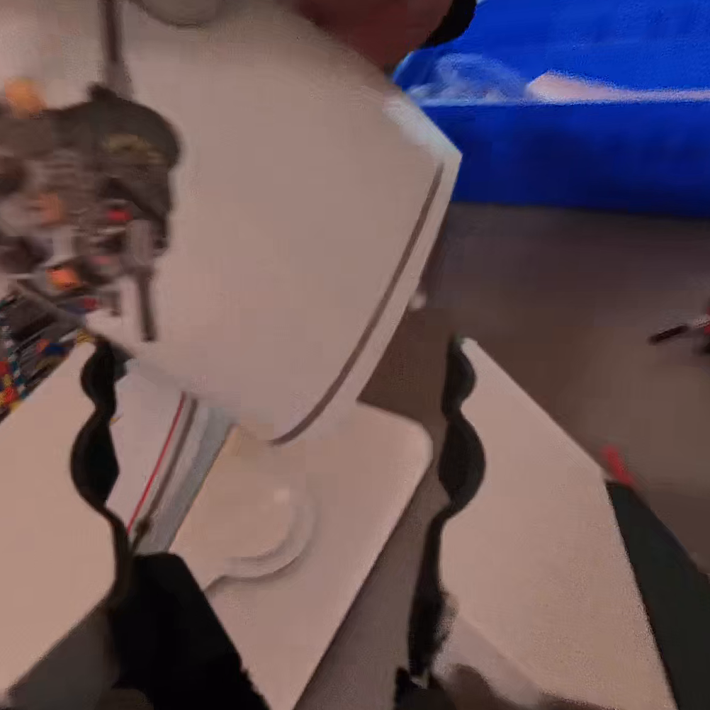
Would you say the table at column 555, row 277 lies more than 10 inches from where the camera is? yes
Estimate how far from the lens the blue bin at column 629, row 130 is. Roughly 18.1 inches from the viewpoint.
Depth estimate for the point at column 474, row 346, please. That's 5.1 inches.
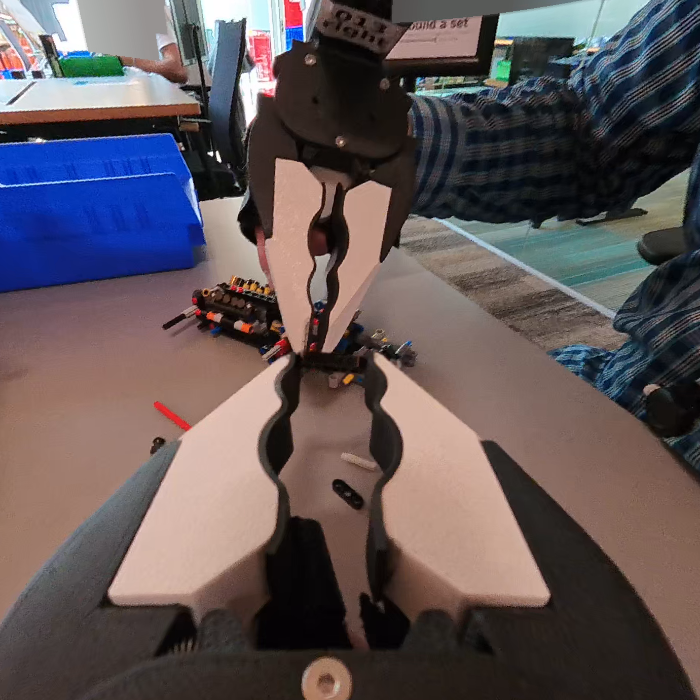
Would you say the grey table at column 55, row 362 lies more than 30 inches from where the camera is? no
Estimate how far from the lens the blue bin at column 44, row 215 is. Roughly 15.8 inches from the viewpoint.
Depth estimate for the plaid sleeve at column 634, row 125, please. That's 14.7 inches.
